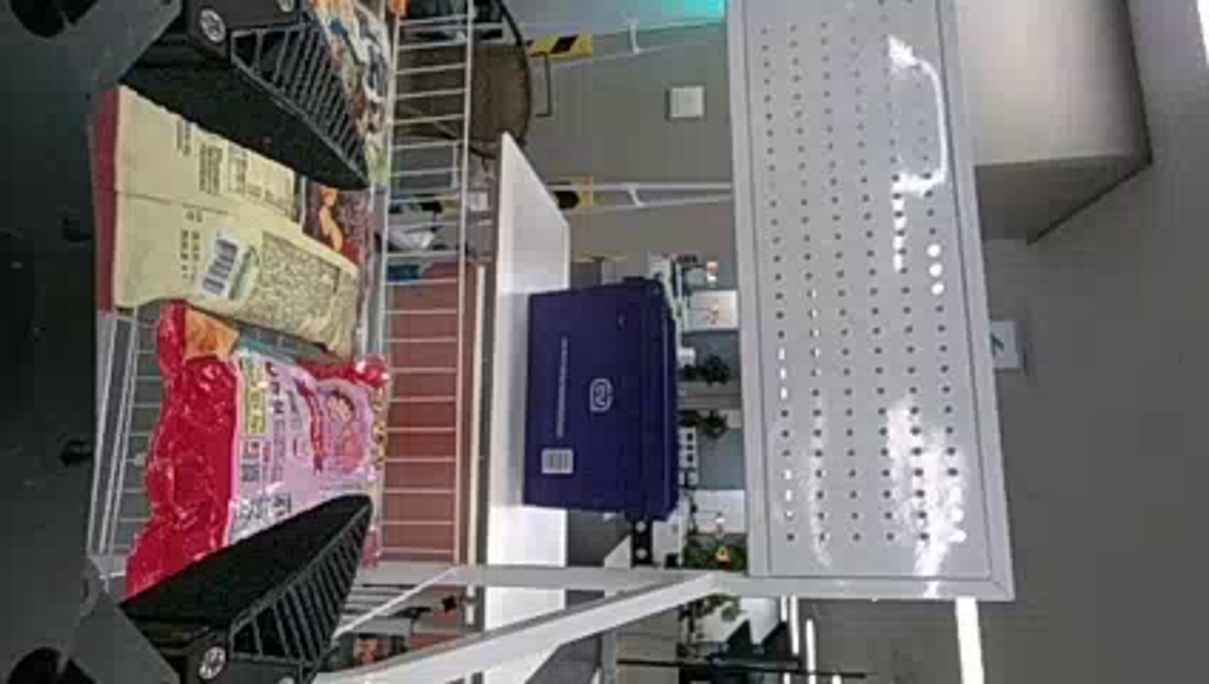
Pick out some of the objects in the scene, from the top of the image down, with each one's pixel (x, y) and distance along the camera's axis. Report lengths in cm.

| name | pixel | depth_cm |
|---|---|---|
| green potted plant | [714, 369] | 872.1 |
| dark blue box | [603, 420] | 136.0 |
| green potted plant | [714, 426] | 879.3 |
| pink snack bag | [246, 440] | 34.8 |
| white perforated metal shelf | [873, 468] | 48.2 |

